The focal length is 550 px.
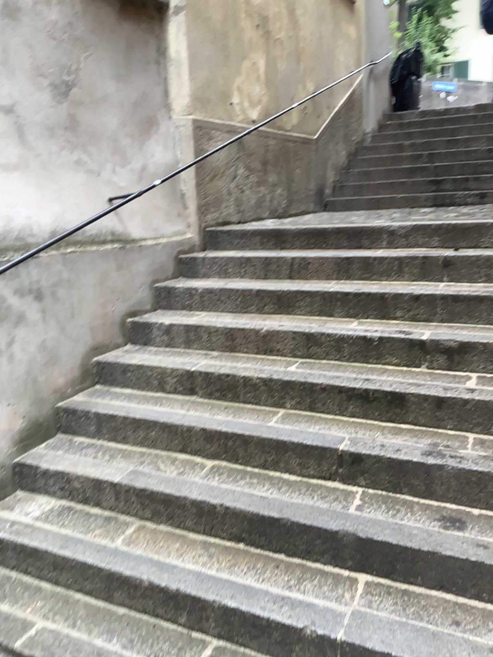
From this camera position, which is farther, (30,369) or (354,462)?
(30,369)

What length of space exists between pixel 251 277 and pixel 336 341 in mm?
874

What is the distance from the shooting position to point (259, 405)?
2.64 metres

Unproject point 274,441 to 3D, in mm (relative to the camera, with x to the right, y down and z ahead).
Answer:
(125, 513, 2340)

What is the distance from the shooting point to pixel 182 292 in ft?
11.5

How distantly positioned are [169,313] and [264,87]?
8.70 feet

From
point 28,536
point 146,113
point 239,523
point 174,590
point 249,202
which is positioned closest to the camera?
point 174,590

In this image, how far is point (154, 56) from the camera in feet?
12.2

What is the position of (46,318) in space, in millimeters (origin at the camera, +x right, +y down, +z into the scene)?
(-1023, -16, 2816)

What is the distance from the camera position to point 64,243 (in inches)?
116

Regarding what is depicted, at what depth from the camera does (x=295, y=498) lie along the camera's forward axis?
2156 mm

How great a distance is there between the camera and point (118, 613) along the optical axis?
79.4 inches

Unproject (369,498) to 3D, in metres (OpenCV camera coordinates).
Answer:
(0.48, 0.68, 2.12)

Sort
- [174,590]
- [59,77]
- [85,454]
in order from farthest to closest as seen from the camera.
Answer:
[59,77] > [85,454] > [174,590]

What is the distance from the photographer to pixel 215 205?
4227mm

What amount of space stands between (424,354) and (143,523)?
1495 millimetres

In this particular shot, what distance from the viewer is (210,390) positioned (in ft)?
9.29

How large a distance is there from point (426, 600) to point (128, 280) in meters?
2.37

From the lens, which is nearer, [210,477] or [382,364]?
[210,477]

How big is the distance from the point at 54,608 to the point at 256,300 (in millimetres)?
1921

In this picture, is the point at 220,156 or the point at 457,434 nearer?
the point at 457,434

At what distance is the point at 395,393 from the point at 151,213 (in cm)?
204

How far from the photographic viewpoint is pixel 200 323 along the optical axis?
10.3 feet
